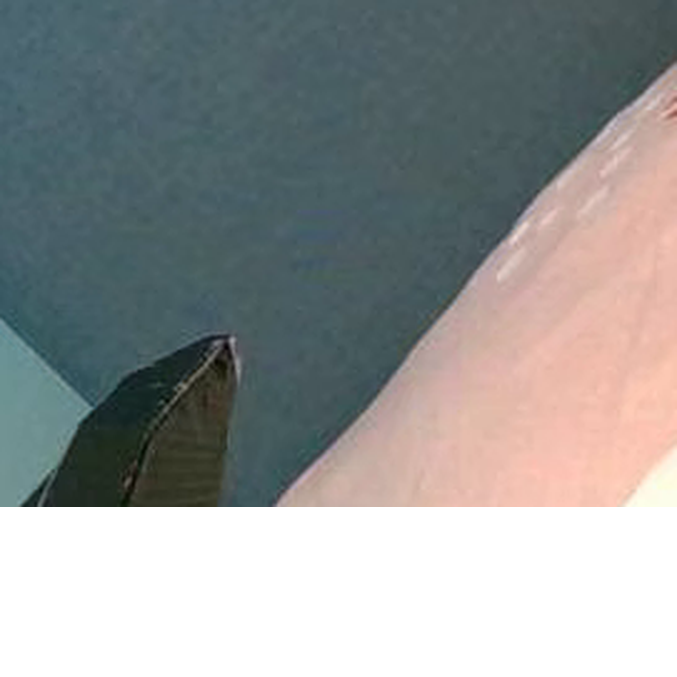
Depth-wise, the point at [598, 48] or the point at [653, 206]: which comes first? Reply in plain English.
Should be the point at [653, 206].

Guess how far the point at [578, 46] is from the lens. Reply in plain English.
It's about 17.5in away.

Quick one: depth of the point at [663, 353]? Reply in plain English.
Looks like 8.0in.

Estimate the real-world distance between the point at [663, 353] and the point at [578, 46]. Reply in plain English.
10.6in or so.

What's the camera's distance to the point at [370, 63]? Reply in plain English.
The depth is 16.5in.

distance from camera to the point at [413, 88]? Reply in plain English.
The camera is 16.7in from the point at [413, 88].

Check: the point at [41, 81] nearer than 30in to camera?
yes

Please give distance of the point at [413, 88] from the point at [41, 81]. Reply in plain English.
roughly 5.7in

